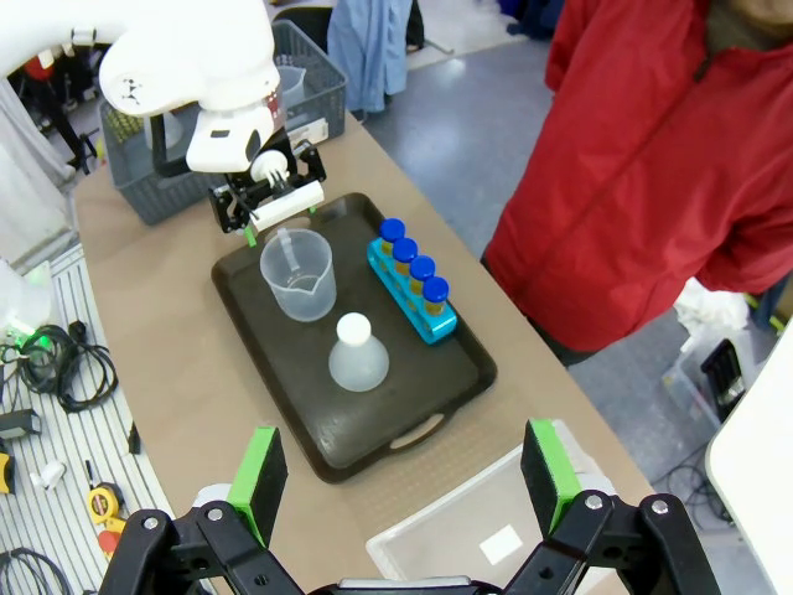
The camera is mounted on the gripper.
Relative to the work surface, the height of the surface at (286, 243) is 3.9 inches.
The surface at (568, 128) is 9.0 inches above the work surface.
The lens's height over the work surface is 24.2 inches.
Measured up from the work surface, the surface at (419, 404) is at 0.0 inches.
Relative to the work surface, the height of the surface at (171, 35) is 16.8 inches.
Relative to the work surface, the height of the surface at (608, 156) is 9.5 inches.
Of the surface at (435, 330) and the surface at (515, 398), the surface at (435, 330) is higher.
